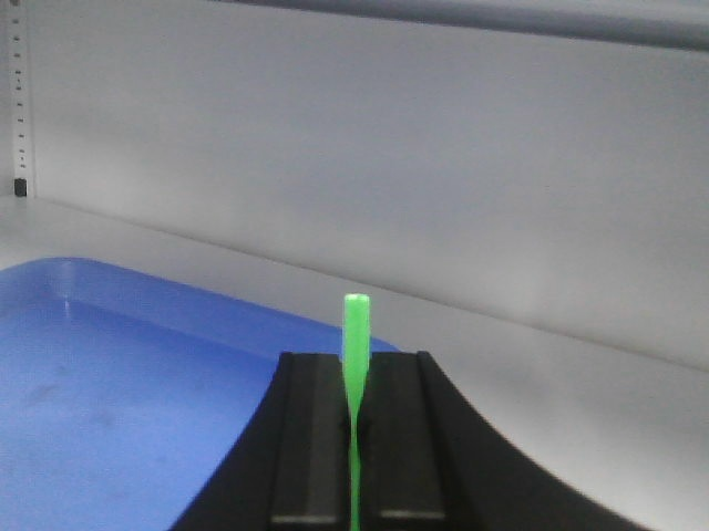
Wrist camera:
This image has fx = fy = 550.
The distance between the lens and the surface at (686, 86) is 46.6 cm.
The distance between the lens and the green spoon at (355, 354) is 10.9 cm.
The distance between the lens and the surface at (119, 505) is 26.8 cm.
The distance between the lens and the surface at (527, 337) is 52.5 cm.
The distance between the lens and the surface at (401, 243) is 58.6 cm.
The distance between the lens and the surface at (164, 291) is 44.8 cm.
